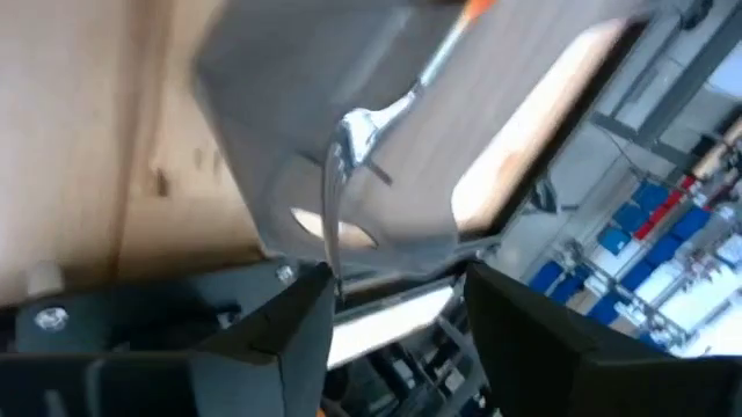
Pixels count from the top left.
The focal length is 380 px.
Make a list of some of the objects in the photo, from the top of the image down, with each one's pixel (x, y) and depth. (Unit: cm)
blue storage bin: [648, 196]; 356.5 cm
blue storage bin: [630, 217]; 370.0 cm
blue storage bin: [696, 218]; 337.1 cm
blue storage bin: [613, 240]; 384.0 cm
blue storage bin: [664, 249]; 359.6 cm
blue storage bin: [641, 270]; 376.5 cm
blue storage bin: [581, 271]; 409.1 cm

